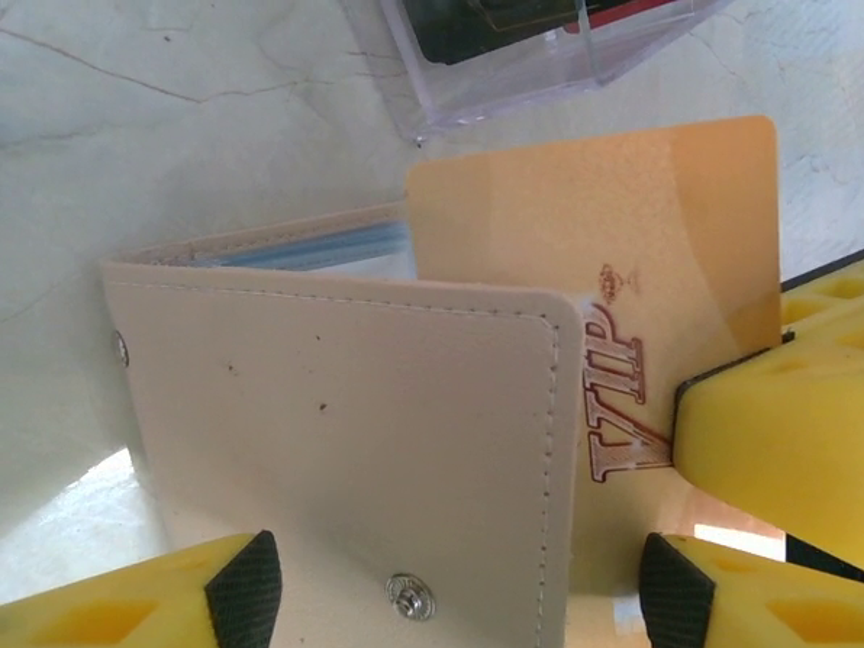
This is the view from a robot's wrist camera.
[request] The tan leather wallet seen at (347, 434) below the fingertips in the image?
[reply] No.
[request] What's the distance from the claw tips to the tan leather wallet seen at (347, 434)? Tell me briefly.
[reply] The tan leather wallet seen at (347, 434) lies roughly 3.1 centimeters from the fingertips.
